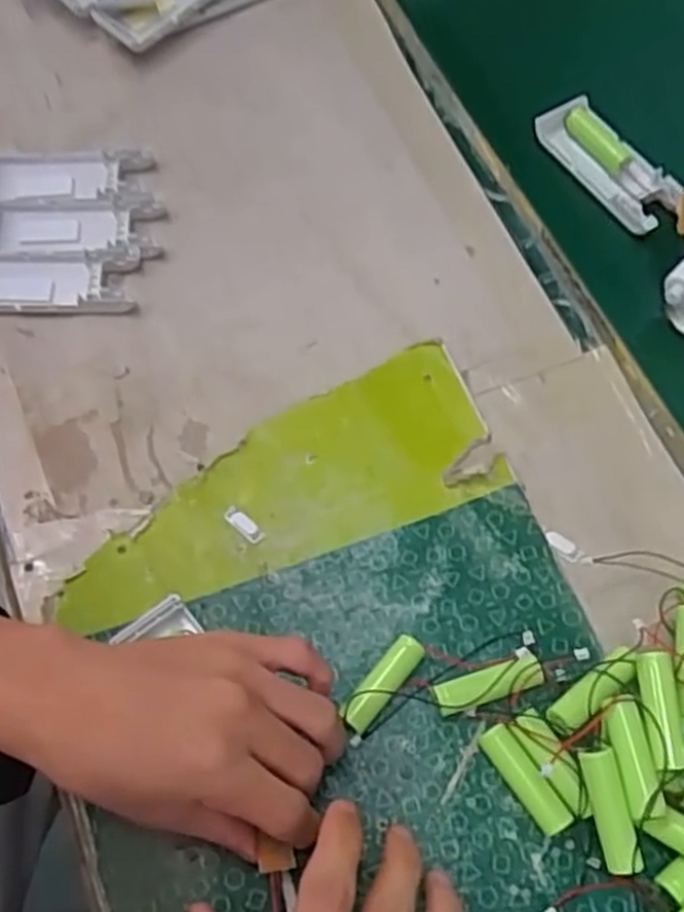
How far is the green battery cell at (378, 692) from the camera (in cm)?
36.2
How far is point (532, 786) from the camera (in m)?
0.341
